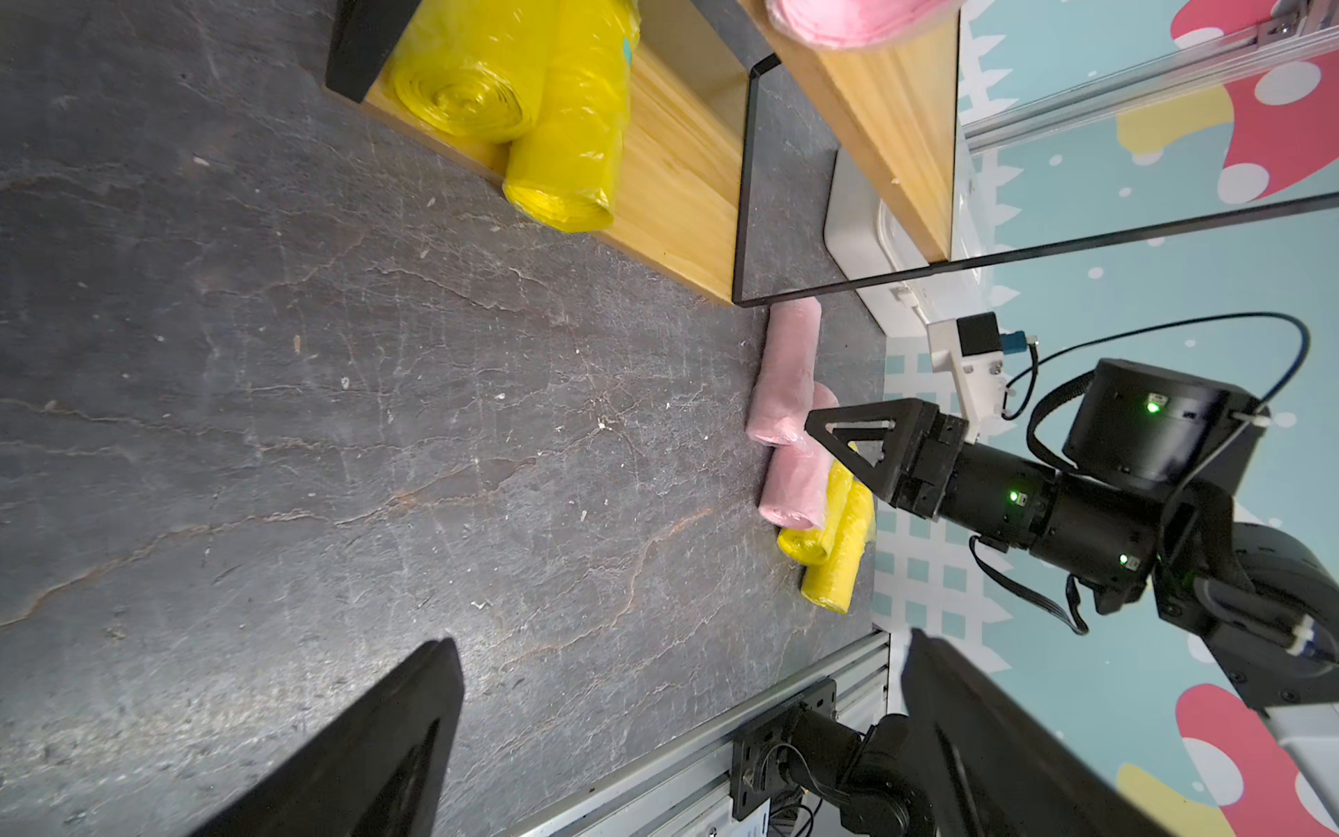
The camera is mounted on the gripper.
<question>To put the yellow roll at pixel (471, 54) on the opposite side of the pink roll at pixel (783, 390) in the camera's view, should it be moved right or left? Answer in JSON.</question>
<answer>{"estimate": "right"}</answer>
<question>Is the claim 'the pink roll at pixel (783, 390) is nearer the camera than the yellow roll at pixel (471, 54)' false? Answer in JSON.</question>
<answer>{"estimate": "yes"}</answer>
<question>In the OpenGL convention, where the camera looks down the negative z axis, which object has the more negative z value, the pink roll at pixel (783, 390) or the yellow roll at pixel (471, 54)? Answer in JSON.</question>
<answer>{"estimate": "the pink roll"}</answer>
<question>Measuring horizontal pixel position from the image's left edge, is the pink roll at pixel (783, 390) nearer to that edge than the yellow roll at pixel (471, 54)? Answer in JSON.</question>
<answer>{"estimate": "no"}</answer>
